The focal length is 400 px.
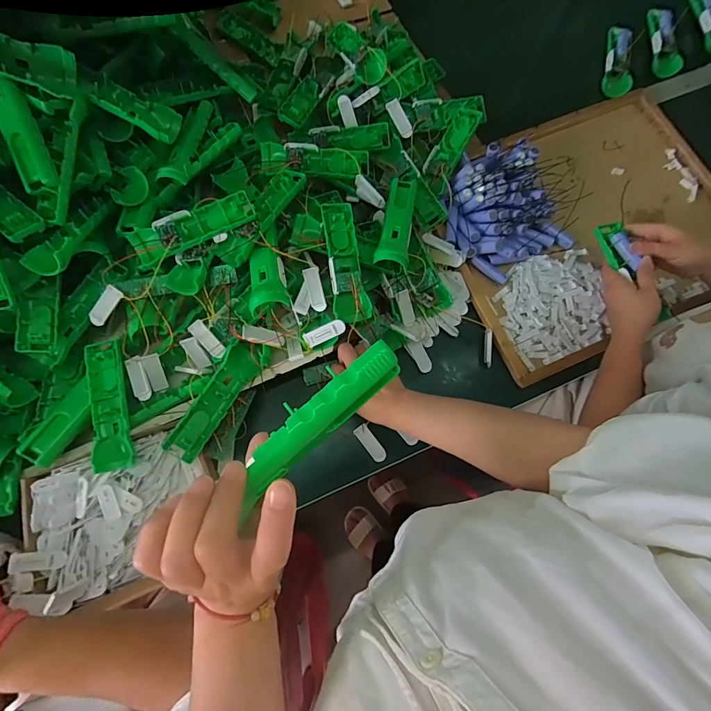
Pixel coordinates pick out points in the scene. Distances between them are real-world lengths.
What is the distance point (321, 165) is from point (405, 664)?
556 millimetres

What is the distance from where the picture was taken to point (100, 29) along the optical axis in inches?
18.08

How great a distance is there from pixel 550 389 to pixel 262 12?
74.1cm

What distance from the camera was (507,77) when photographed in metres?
0.93

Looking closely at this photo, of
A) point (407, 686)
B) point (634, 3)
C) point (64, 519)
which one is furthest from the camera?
point (634, 3)

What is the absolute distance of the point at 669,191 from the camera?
0.58m

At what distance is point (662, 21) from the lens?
1.902ft

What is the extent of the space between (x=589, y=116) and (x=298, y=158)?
17.47 inches

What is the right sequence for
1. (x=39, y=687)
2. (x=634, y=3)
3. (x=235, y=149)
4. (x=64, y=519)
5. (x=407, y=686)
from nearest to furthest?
(x=407, y=686) → (x=39, y=687) → (x=64, y=519) → (x=235, y=149) → (x=634, y=3)

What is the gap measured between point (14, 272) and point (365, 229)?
43.5 centimetres

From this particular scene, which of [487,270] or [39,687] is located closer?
[39,687]

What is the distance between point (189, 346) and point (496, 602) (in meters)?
0.44

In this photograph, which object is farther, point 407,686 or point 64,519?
point 64,519

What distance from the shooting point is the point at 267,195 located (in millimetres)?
534

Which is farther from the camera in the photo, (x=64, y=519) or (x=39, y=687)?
(x=64, y=519)

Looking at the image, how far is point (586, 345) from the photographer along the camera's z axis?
579mm

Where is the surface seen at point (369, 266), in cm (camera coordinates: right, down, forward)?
(1.9, -12.4, 55.7)

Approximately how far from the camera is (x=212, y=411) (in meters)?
0.50

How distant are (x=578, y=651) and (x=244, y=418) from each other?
0.44 metres

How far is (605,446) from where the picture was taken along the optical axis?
27.8 cm

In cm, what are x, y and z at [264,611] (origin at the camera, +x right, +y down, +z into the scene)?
(-5.9, 16.6, 25.9)

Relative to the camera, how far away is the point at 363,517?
1124mm

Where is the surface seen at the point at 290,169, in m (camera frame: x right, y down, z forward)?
(-0.089, -0.256, 0.547)
